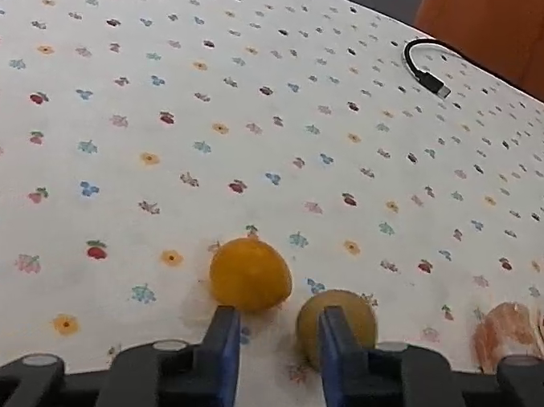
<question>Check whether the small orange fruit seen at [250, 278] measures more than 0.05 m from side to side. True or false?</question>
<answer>false</answer>
